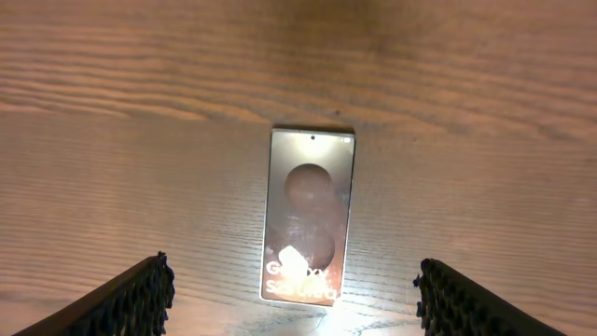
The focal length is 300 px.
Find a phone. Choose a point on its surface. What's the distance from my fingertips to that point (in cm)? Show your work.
Where the fingertips would meet: at (297, 275), depth ≈ 9.5 cm
Phone: at (312, 154), depth ≈ 27.5 cm
Forward = object depth - fingertip depth = 27.5 - 9.5 = 18.0 cm
Right of the fingertips ≈ 1.2 cm
Down from the fingertips ≈ -4.6 cm
Straight-line distance = sqrt(forward^2 + right^2 + down^2) = sqrt(18.0^2 + 1.2^2 + (-4.6)^2) = 18.6 cm
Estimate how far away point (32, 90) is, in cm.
28.9
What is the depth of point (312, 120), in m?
0.277
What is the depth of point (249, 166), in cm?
28.5
